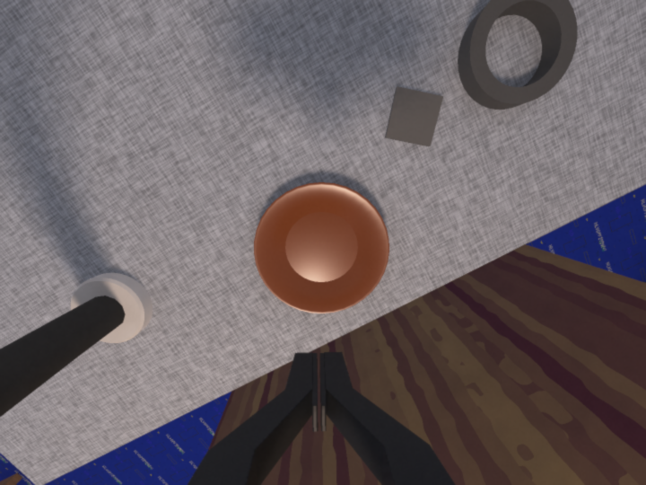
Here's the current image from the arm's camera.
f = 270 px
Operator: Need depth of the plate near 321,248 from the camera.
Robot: Roughly 13.1 inches from the viewpoint.
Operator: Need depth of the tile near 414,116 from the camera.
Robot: Roughly 11.7 inches from the viewpoint.
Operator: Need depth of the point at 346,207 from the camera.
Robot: Roughly 12.4 inches from the viewpoint.
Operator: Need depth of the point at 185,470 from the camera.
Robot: Roughly 55.1 inches from the viewpoint.
